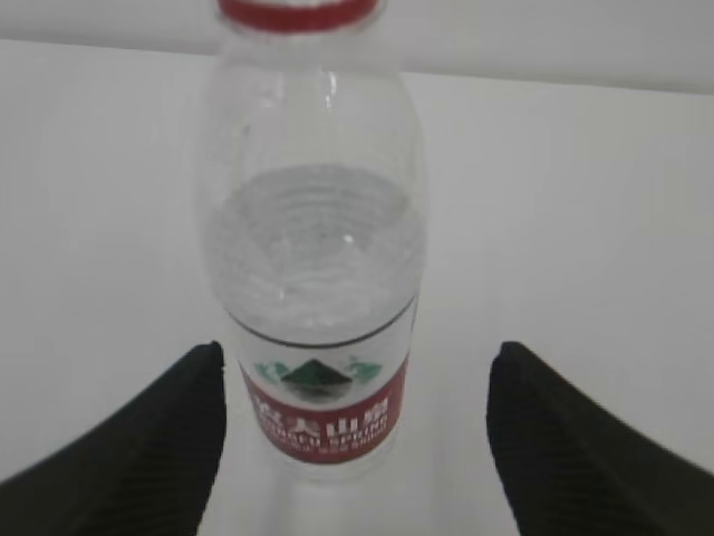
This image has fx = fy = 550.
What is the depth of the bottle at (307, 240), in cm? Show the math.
Real size ≈ 13.9 cm
Opposite edges: (201, 240), (426, 240)
Size in the image = 426 - 201 = 225 px
Distance from the camera = focal length * real size / size in the image = 550 * 13.9 / 225 = 34.0 cm
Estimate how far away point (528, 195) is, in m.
0.364
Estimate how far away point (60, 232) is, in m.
0.340
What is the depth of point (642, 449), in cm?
7.7
